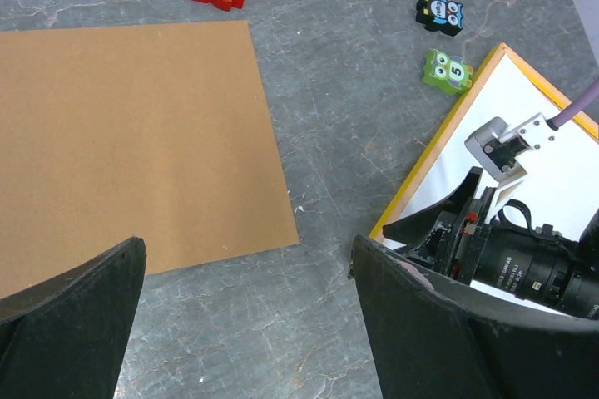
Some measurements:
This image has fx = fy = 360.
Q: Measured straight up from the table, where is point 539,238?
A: 7.3 inches.
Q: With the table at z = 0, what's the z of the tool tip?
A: 10.4 inches.
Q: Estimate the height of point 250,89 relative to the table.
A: 0.0 inches.
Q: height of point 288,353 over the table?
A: 0.0 inches.
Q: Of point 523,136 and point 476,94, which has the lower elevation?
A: Point 476,94.
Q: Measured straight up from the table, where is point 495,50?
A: 0.7 inches.
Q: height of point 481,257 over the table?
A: 6.5 inches.
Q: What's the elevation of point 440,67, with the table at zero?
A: 0.7 inches.
